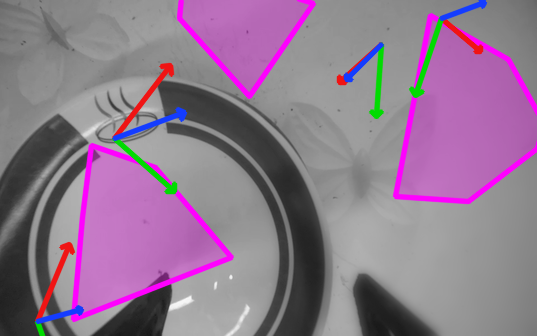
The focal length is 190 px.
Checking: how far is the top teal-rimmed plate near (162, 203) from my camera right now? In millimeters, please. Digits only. 112
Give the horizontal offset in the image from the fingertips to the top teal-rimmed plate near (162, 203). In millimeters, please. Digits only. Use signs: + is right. -58
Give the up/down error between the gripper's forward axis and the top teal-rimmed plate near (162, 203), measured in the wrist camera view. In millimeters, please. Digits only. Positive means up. 24
